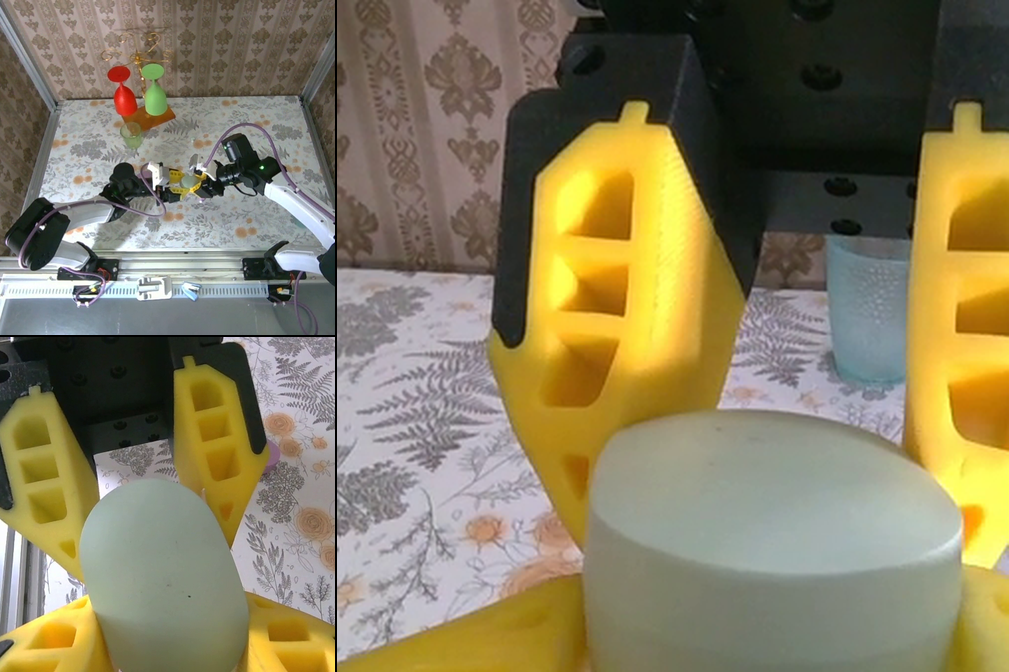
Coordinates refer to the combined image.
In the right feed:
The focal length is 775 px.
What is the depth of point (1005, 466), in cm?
9.4
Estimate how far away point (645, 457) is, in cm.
8.7
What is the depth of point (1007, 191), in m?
0.097
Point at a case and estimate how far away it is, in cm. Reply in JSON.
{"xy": [768, 569], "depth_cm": 6.5}
